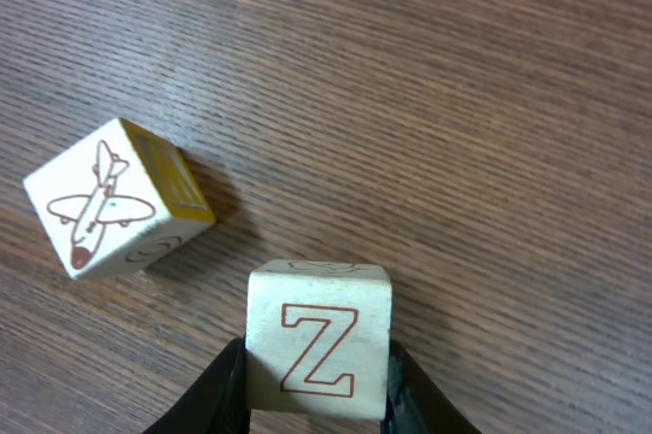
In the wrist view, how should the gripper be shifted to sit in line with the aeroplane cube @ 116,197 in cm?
left 4.8 cm, up 3.6 cm
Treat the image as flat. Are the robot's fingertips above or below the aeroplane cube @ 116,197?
below
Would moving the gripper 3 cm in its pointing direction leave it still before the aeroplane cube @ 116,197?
no
